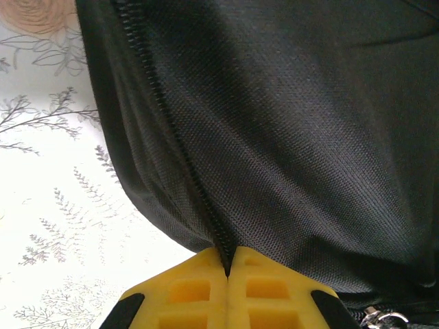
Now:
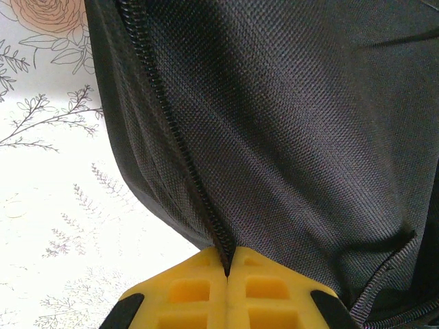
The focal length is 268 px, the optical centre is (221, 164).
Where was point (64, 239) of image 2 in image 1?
[43, 246]
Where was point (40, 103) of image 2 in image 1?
[20, 105]
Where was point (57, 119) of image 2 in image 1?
[38, 121]
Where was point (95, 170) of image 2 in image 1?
[77, 173]
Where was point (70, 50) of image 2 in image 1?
[52, 51]
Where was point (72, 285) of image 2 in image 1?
[50, 295]
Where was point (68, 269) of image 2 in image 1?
[47, 277]
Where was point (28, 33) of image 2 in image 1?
[9, 34]
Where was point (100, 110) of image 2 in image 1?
[84, 112]
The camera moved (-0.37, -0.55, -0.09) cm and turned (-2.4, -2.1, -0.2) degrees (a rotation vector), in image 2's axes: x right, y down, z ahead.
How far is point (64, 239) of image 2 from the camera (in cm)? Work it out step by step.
In image 1: (43, 246)
Lens distortion: small
With the camera's turn undone = (43, 246) rotated by (2.4, 2.1, 0.2) degrees = (59, 232)
Parallax in y = 232 - 239 = -7 px, too small to triangulate
Depth by eye ≈ 18.2 cm
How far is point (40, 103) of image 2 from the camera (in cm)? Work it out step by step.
In image 1: (20, 105)
Lens distortion: small
With the camera's turn undone = (20, 105) rotated by (2.4, 2.1, 0.2) degrees = (33, 94)
Parallax in y = 94 - 103 = -9 px, too small to triangulate
Depth by eye ≈ 16.2 cm
